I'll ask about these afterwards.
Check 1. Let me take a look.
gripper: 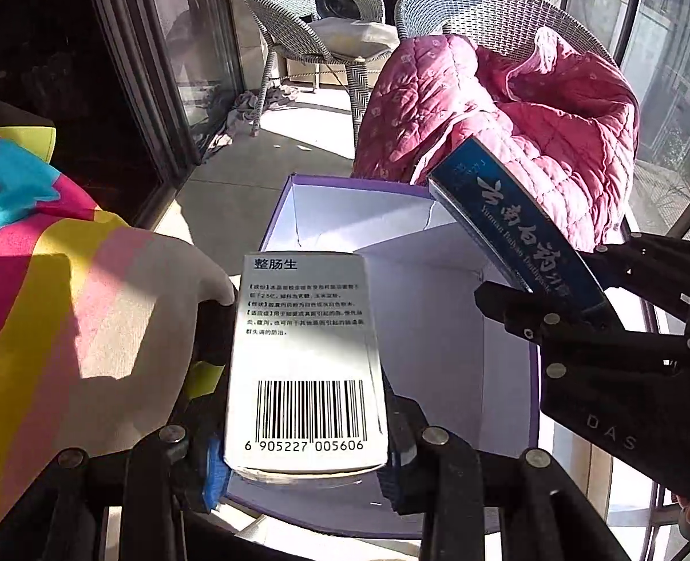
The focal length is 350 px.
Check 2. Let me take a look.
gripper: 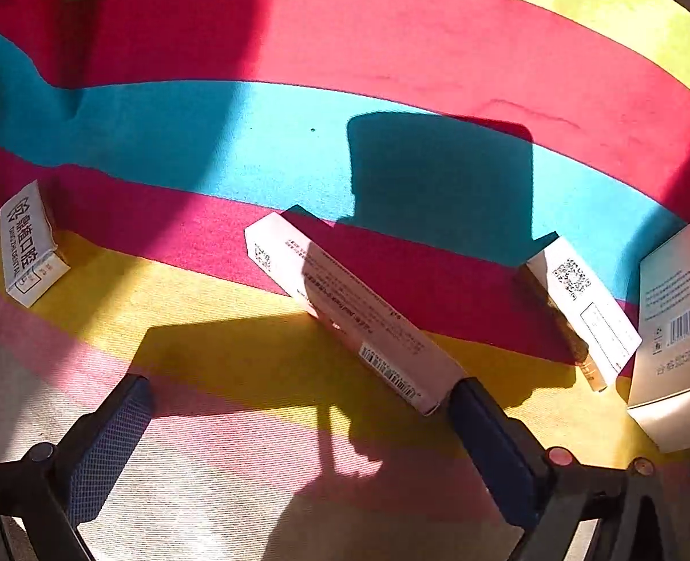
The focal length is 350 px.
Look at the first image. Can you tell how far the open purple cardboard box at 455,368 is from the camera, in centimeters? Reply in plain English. I'd estimate 32.6 cm.
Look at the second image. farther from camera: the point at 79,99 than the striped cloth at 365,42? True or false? True.
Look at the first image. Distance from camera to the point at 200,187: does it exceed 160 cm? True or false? False.
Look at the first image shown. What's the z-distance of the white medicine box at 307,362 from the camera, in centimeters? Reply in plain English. 9.0 cm.
